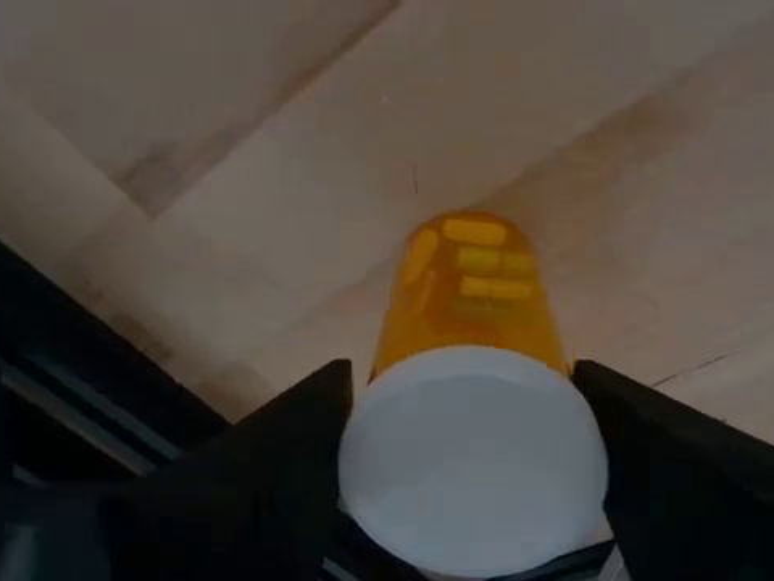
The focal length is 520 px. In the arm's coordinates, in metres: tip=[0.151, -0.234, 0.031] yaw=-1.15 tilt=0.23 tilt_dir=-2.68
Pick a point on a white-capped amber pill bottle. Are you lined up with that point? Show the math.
White-capped amber pill bottle: pixel (473, 402)
Spot straight below the gripper: (469, 386)
Error right in the picture ≈ -0.003 m
Error up in the picture ≈ 0.019 m, ignoring height (the point only appears below the landing spot because of the viewpoint)
Picture right, in the arm's axes = (cos(yaw), sin(yaw)) = (cos(-1.15), sin(-1.15)) = (0.408, -0.913)
Picture up, in the arm's axes = (-sin(yaw), cos(yaw)) = (0.913, 0.408)
Move = error right × picture right + error up × picture up = -0.003 × (0.408, -0.913) + 0.019 × (0.913, 0.408) = (0.016, 0.010) m
Goal = tip + move = (0.151, -0.234) + (0.016, 0.010) = (0.167, -0.224) m
Distance to move = √(0.016² + 0.010²) = 0.019 m
Lined up (within 0.02 m)? 0.019 < 0.02, so yes
